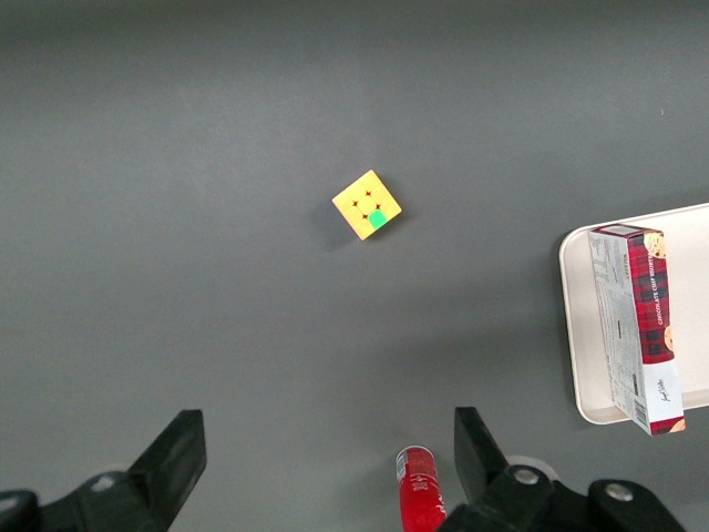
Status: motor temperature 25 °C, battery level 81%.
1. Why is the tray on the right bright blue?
The tray on the right isn't blue; it is a pale cream or off-white colour.
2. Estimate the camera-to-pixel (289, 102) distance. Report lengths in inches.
roughly 19.9 inches
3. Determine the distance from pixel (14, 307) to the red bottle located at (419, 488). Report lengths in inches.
roughly 21.7 inches
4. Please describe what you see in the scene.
The view looks down on a plain grey surface with a puzzle cube lying on it. A pale tray on the right holds a red and white cookie box, and a red cylindrical container is near the bottom. Two black gripper fingers reach in from the lower edge.
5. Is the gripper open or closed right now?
The gripper is open, with its two black fingers spread well apart.
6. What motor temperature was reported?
The reported motor temperature is 25 °C.
